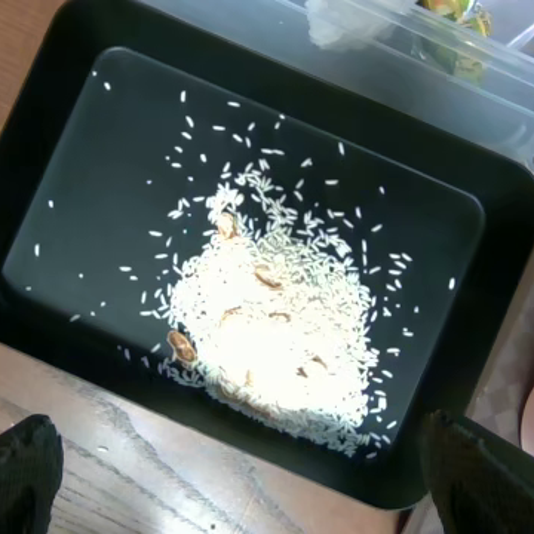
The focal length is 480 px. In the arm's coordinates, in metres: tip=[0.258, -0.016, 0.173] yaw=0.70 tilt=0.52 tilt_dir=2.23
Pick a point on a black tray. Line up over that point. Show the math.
Black tray: pixel (462, 215)
Where the gripper would land: (228, 346)
Error right in the image ≈ 0.136 m
Error up in the image ≈ 0.076 m
Image right, in the arm's axes = (cos(yaw), sin(yaw)) = (cos(0.70), sin(0.70)) = (0.765, 0.644)
Image up, in the arm's axes = (-sin(yaw), cos(yaw)) = (-0.644, 0.765)
Move = error right × image right + error up × image up = 0.136 × (0.765, 0.644) + 0.076 × (-0.644, 0.765) = (0.055, 0.146) m
New position = tip + move = (0.258, -0.016) + (0.055, 0.146) = (0.313, 0.130) m
Length of the move = √(0.055² + 0.146²) = 0.156 m
Already lined up (within 0.02 m)? 0.156 ≥ 0.02, so no
